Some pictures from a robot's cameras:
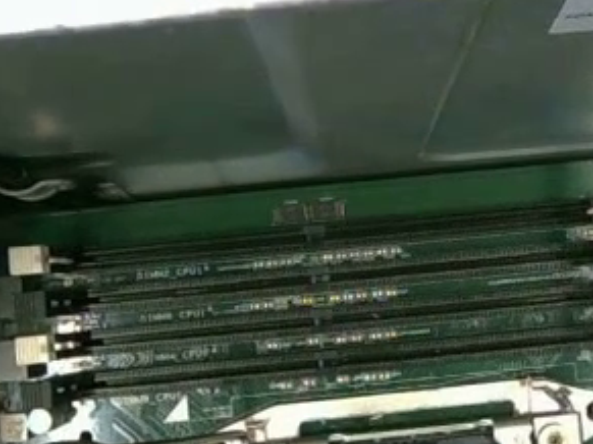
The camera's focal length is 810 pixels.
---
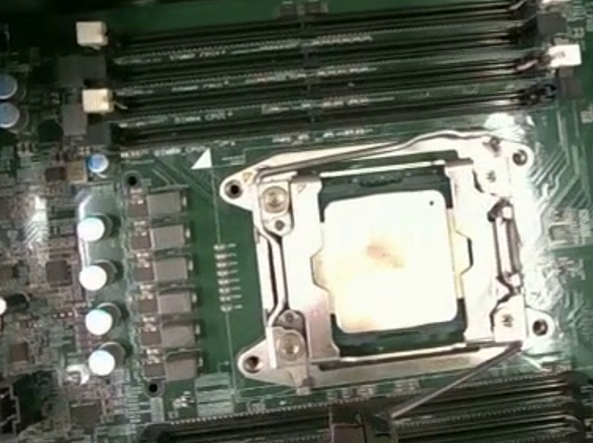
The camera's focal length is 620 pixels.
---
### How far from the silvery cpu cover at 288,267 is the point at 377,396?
In the real scene, the point at 377,396 and the silvery cpu cover at 288,267 are separated by 51 millimeters, point to point.

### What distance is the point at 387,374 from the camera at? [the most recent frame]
The point at 387,374 appears at a camera distance of 202 millimeters.

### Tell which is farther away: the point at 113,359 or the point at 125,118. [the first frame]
In terms of distance to the camera, between the point at 113,359 and the point at 125,118 the larger belongs to the point at 113,359.

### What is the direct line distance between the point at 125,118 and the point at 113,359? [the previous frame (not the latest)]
The estimated distance from the point at 113,359 to the point at 125,118 is 77 millimeters.

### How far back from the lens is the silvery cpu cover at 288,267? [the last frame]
The silvery cpu cover at 288,267 sits 196 millimeters from the camera.

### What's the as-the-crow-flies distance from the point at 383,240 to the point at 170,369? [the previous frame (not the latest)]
Taking depth into account, the point at 383,240 and the point at 170,369 are 61 millimeters apart.

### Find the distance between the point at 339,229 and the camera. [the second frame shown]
The point at 339,229 appears at a camera distance of 194 millimeters.

